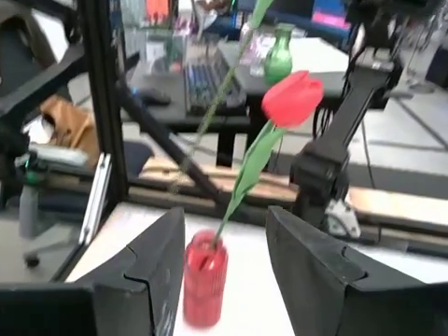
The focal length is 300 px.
Query: Ignoring left-right and up-down, how far ahead of the fingers along the gripper's axis is the red vase seen at column 206, row 259 (m)?
Result: 0.185 metres
